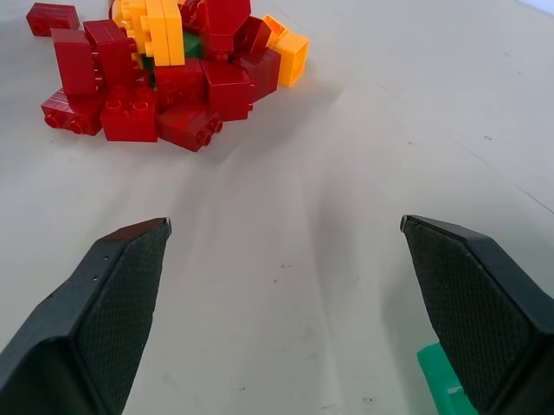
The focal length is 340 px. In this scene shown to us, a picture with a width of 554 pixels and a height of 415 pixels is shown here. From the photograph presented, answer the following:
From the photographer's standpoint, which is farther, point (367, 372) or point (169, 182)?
point (169, 182)

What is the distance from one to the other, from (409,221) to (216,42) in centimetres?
16.7

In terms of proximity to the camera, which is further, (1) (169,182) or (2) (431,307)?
(1) (169,182)

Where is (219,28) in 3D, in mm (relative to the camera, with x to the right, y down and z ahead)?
(-32, -107, 203)

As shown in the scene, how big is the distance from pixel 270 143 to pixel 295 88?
0.07 metres

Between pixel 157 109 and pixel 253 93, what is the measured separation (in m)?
0.07

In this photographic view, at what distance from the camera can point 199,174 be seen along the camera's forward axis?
0.20 meters

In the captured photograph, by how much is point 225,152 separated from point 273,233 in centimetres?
6.5

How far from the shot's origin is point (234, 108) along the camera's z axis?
8.71 inches

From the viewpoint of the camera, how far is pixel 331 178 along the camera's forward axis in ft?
0.70

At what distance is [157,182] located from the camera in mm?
192

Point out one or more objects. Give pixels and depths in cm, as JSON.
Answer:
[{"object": "green block", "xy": [192, 47], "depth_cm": 21.4}]

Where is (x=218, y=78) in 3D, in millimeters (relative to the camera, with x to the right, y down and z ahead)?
(-33, -79, 207)

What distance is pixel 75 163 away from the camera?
0.19 metres

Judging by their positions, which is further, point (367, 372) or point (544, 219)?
point (544, 219)

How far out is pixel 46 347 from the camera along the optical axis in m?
0.05

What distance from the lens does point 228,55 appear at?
0.737ft

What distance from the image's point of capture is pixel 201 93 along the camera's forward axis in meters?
0.21
